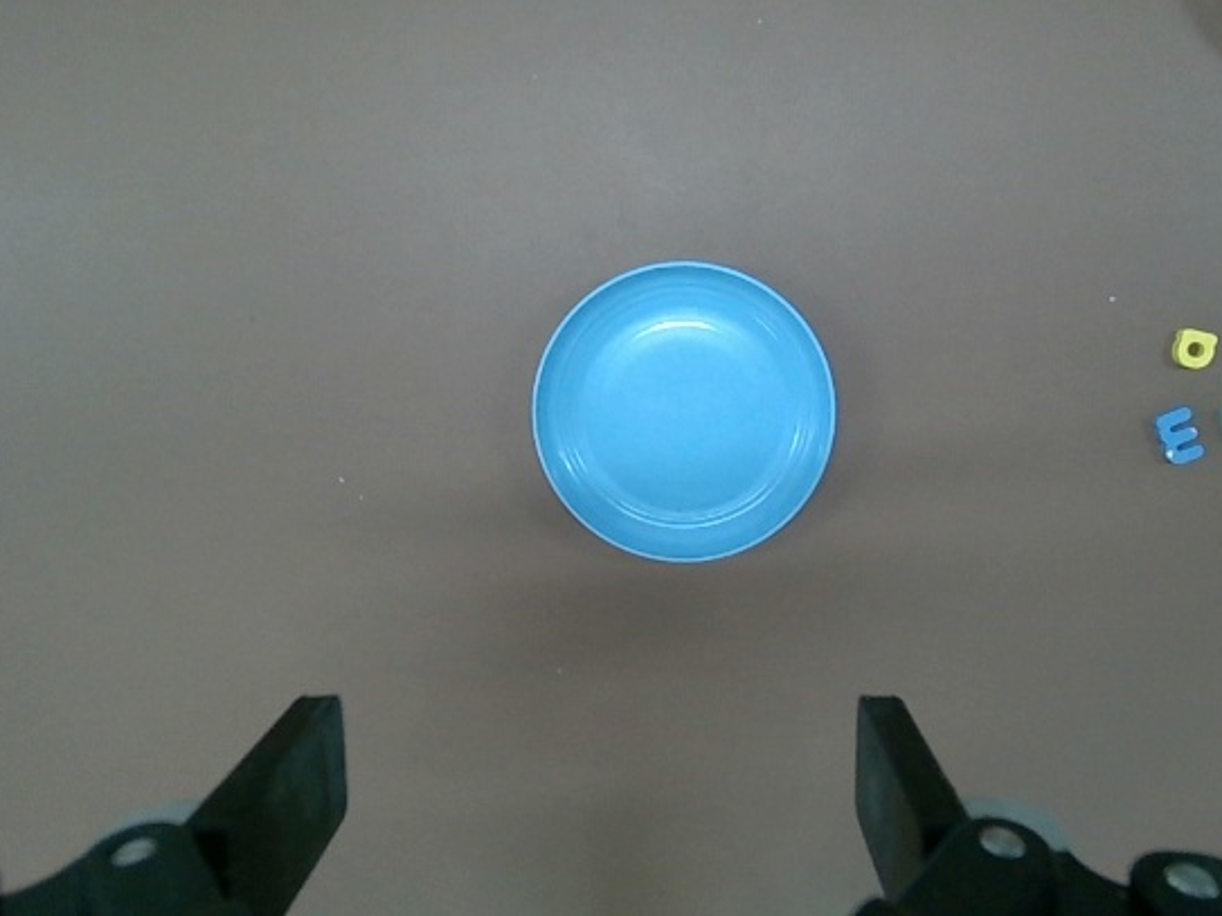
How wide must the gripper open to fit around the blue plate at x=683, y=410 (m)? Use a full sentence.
The true width of the blue plate at x=683, y=410 is 0.195 m.

